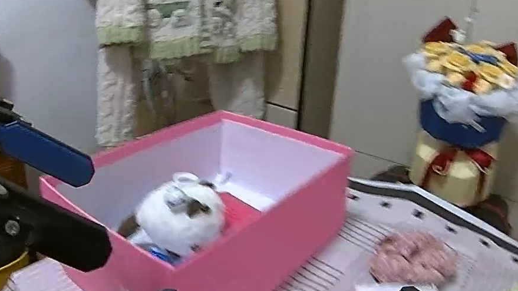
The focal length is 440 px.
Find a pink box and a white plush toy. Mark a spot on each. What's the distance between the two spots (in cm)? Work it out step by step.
Pink box: at (256, 263), depth ≈ 39.2 cm
White plush toy: at (183, 215), depth ≈ 42.2 cm
Difference in the image plane ≈ 8.4 cm
Depth difference = 42.2 - 39.2 = 3.0 cm
Distance = sqrt(difference in the image plane^2 + depth difference^2) = sqrt(8.4^2 + 3.0^2) = 8.9 cm
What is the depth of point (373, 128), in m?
1.222
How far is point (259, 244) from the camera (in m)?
0.387
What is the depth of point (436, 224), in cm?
61.3
